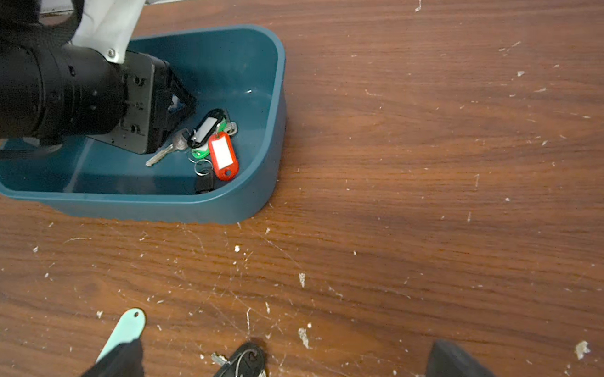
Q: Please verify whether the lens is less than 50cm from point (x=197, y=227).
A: Yes.
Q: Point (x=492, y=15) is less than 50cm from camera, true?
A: Yes.
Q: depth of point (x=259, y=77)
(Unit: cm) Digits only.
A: 30.6
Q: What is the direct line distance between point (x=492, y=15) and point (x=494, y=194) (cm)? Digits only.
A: 20.7
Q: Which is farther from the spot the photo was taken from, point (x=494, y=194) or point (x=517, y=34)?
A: point (x=517, y=34)
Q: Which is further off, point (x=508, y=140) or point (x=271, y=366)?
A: point (x=508, y=140)
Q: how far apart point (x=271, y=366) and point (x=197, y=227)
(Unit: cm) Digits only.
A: 12.2
